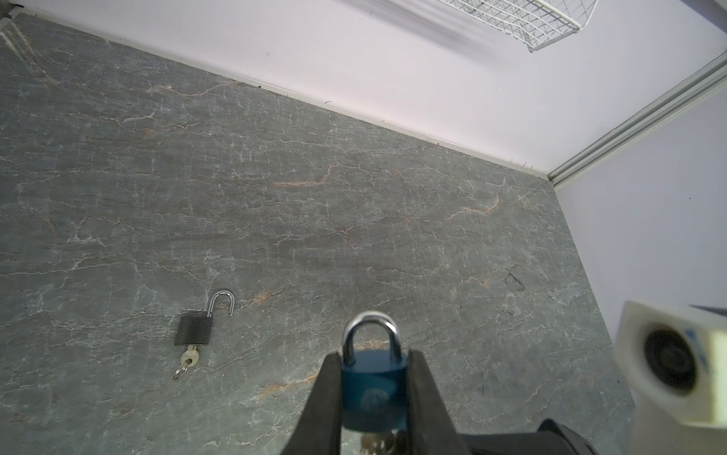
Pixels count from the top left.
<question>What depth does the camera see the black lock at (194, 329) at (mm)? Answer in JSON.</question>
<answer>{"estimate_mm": 287}</answer>
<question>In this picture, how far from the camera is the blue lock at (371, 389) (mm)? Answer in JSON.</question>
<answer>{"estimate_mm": 74}</answer>
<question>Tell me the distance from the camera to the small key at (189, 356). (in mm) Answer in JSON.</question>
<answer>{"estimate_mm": 280}</answer>
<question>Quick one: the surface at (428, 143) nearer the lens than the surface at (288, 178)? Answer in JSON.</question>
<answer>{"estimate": false}</answer>
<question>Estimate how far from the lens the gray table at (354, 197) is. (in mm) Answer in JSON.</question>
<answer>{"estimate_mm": 452}</answer>
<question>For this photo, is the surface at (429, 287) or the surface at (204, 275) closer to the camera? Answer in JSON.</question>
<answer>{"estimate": "surface at (204, 275)"}</answer>
